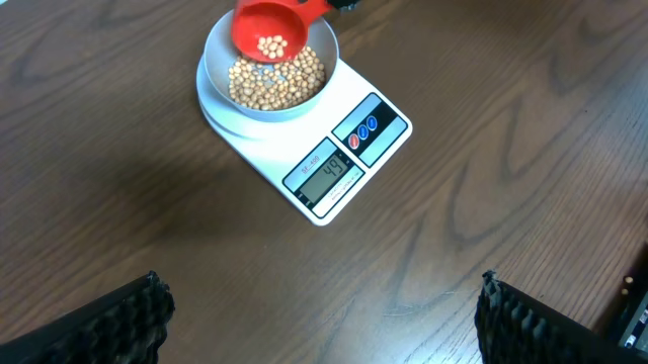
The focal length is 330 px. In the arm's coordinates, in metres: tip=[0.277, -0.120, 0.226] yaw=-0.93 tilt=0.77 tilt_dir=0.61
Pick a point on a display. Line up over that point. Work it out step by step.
Display: pixel (334, 168)
Going straight down, the gripper lands at: (315, 291)
Error right in the image ≈ 0.017 m
Error up in the image ≈ 0.120 m
Image right, in the arm's axes = (cos(yaw), sin(yaw)) = (cos(-0.93), sin(-0.93)) = (0.598, -0.802)
Image up, in the arm's axes = (-sin(yaw), cos(yaw)) = (0.802, 0.598)
Move = error right * image right + error up * image up = 0.017 * (0.598, -0.802) + 0.120 * (0.802, 0.598) = (0.106, 0.058) m
Goal = tip + move = (0.277, -0.120) + (0.106, 0.058) = (0.383, -0.062) m
Length of the move = sqrt(0.106^2 + 0.058^2) = 0.121 m
Lined up already (within 0.02 m)? 0.121 >= 0.02, so no
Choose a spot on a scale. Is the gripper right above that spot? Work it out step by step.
Scale: pixel (318, 153)
Going straight down, the gripper lands at: (315, 291)
Error right in the image ≈ 0.000 m
Error up in the image ≈ 0.135 m
Image right, in the arm's axes = (cos(yaw), sin(yaw)) = (cos(-0.93), sin(-0.93)) = (0.598, -0.802)
Image up, in the arm's axes = (-sin(yaw), cos(yaw)) = (0.802, 0.598)
Move = error right * image right + error up * image up = 0.000 * (0.598, -0.802) + 0.135 * (0.802, 0.598) = (0.108, 0.081) m
Goal = tip + move = (0.277, -0.120) + (0.108, 0.081) = (0.385, -0.039) m
Length of the move = sqrt(0.108^2 + 0.081^2) = 0.135 m
Lined up (within 0.02 m)? 0.135 >= 0.02, so no
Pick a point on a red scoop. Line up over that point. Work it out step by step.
Red scoop: pixel (266, 18)
Going straight down, the gripper lands at: (315, 291)
Error right in the image ≈ -0.048 m
Error up in the image ≈ 0.222 m
Image right, in the arm's axes = (cos(yaw), sin(yaw)) = (cos(-0.93), sin(-0.93)) = (0.598, -0.802)
Image up, in the arm's axes = (-sin(yaw), cos(yaw)) = (0.802, 0.598)
Move = error right * image right + error up * image up = -0.048 * (0.598, -0.802) + 0.222 * (0.802, 0.598) = (0.149, 0.171) m
Goal = tip + move = (0.277, -0.120) + (0.149, 0.171) = (0.426, 0.051) m
Length of the move = sqrt(0.149^2 + 0.171^2) = 0.227 m
Lined up already (within 0.02 m)? 0.227 >= 0.02, so no
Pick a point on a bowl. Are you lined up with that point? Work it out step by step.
Bowl: pixel (221, 52)
Going straight down, the gripper lands at: (315, 291)
Error right in the image ≈ -0.095 m
Error up in the image ≈ 0.217 m
Image right, in the arm's axes = (cos(yaw), sin(yaw)) = (cos(-0.93), sin(-0.93)) = (0.598, -0.802)
Image up, in the arm's axes = (-sin(yaw), cos(yaw)) = (0.802, 0.598)
Move = error right * image right + error up * image up = -0.095 * (0.598, -0.802) + 0.217 * (0.802, 0.598) = (0.117, 0.206) m
Goal = tip + move = (0.277, -0.120) + (0.117, 0.206) = (0.394, 0.086) m
Length of the move = sqrt(0.117^2 + 0.206^2) = 0.237 m
Lined up (within 0.02 m)? 0.237 >= 0.02, so no
